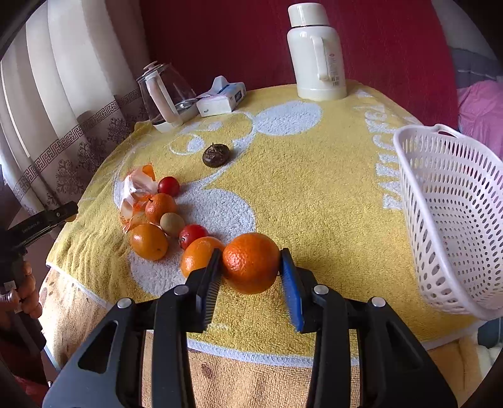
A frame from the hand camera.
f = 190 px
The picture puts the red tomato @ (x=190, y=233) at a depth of 17.0 centimetres.
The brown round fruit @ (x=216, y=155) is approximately 4.1 centimetres in width.
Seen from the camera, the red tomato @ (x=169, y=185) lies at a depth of 24.4 centimetres.
